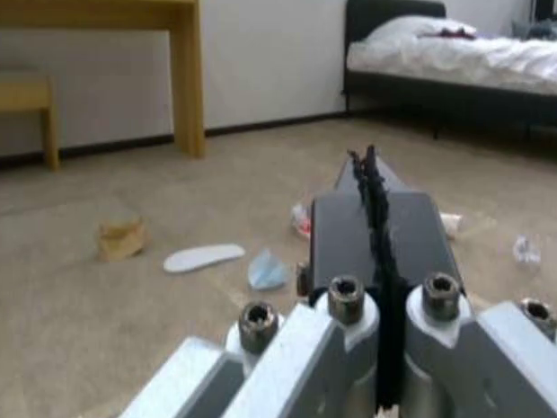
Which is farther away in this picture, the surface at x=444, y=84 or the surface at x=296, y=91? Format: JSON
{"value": "surface at x=296, y=91"}
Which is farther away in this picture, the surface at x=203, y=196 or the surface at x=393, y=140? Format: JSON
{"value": "surface at x=393, y=140"}
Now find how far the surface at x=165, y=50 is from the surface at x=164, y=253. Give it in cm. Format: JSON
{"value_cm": 171}
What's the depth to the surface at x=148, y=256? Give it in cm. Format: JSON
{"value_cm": 158}
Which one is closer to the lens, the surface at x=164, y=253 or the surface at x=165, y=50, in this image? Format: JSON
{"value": "surface at x=164, y=253"}
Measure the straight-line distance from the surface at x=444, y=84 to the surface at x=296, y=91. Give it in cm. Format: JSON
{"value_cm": 118}
